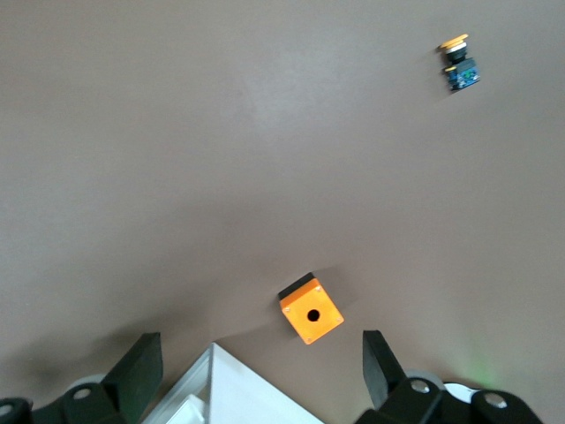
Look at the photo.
- What distance is point (26, 367) from the camera at?
- Around 56.1 cm.
- What's the length of the vector from point (139, 133) to point (458, 306)?
- Around 64.3 cm.
- Which is the closer of the two, point (140, 235) or point (491, 266)?
- Point (140, 235).
- How far away does point (460, 102) sit from the point where this was shot?
- Around 57.3 cm.
- What's the camera depth reading for point (139, 133)?
- Around 51.7 cm.
- Can you tell how far point (458, 306) is from the camera?
- Around 65.0 cm.
